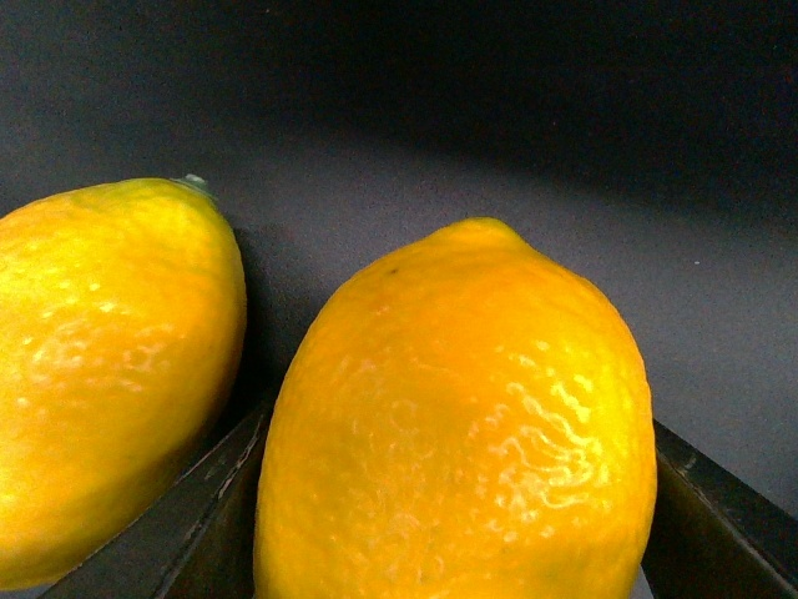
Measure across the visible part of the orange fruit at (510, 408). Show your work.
Actual span ≈ 5.5 cm
Edges: (276, 408), (650, 408)
Span in pixels = 650 - 276 = 374 px
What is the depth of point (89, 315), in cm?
7.6
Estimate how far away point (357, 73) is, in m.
0.127
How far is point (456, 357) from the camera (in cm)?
6.3
